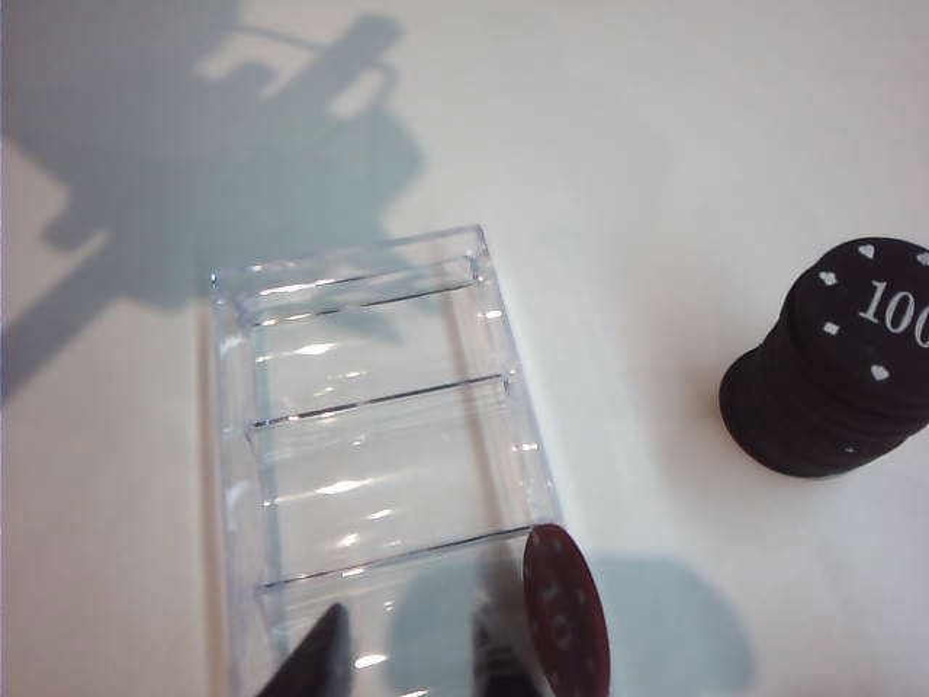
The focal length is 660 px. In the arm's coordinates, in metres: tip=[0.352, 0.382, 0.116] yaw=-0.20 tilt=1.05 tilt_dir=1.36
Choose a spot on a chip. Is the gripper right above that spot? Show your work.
Chip: pixel (565, 623)
Where the gripper would land: (427, 644)
Offset right in the picture: about 0.029 m
Offset up in the picture: about 0.003 m
Picture right, in the arm's axes = (cos(yaw), sin(yaw)) = (cos(-0.20), sin(-0.20)) = (0.980, -0.199)
Picture up, in the arm's axes = (-sin(yaw), cos(yaw)) = (0.199, 0.980)
Move = offset right * picture right + offset up * picture up = 0.029 * (0.980, -0.199) + 0.003 * (0.199, 0.980) = (0.029, -0.003) m
Goal = tip + move = (0.352, 0.382) + (0.029, -0.003) = (0.381, 0.379) m
Distance to move = sqrt(0.029^2 + (-0.003)^2) = 0.029 m
Lined up (within 0.02 m)? 0.029 >= 0.02, so no
